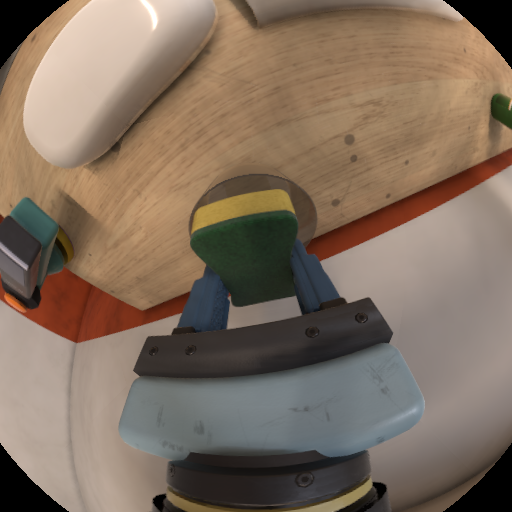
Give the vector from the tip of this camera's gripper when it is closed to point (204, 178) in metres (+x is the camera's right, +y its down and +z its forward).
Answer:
(-0.051, -0.081, 0.018)

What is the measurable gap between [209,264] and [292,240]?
2.11 inches

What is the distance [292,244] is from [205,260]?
5.4 centimetres

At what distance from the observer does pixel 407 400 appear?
1.04 inches

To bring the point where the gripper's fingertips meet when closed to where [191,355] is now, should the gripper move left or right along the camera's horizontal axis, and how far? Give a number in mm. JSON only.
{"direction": "left", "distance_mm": 23}

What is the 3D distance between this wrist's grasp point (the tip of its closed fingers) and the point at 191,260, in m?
0.145

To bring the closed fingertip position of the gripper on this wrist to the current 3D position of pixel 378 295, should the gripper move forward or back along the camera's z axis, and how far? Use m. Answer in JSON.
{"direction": "forward", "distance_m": 0.024}

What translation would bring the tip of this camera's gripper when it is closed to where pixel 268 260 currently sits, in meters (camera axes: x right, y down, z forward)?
(0.008, -0.003, -0.030)

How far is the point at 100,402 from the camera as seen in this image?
0.992 ft

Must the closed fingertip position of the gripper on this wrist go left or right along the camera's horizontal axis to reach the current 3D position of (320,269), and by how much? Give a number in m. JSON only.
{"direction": "right", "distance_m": 0.035}

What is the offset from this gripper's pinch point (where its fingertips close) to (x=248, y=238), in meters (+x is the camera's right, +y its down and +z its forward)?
(-0.005, -0.015, -0.046)

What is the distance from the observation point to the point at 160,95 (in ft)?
0.334

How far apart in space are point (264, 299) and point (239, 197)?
0.094m

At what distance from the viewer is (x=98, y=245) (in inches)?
8.43

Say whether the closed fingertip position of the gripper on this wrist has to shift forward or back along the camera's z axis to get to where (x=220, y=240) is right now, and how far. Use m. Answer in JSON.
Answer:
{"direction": "back", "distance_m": 0.047}

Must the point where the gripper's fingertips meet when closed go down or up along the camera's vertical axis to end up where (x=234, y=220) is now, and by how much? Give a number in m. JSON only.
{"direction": "up", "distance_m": 0.025}

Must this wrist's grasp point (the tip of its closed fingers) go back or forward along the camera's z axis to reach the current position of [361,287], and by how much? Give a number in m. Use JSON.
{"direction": "forward", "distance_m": 0.040}

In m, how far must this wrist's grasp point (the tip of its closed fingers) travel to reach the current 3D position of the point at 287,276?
0.029

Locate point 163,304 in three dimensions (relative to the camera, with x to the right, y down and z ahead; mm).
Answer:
(-195, 102, 362)

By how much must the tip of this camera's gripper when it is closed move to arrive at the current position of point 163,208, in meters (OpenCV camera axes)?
(-0.103, -0.058, 0.037)
